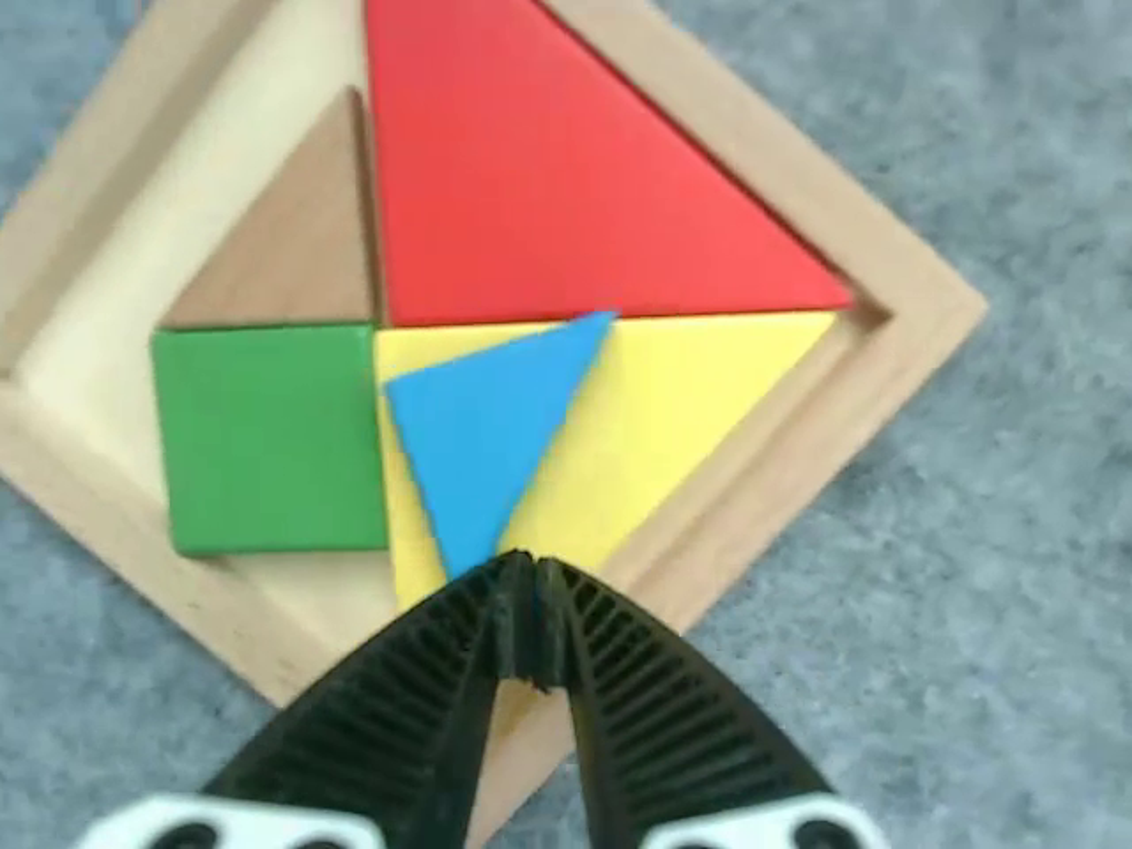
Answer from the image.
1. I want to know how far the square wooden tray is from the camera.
Approx. 11.3 centimeters.
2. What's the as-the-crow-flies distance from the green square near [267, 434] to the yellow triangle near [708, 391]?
Approx. 6.6 centimeters.
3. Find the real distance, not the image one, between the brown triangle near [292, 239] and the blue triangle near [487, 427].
Approx. 4.0 centimeters.
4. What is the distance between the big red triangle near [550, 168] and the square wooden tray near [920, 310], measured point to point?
Approx. 5.6 centimeters.
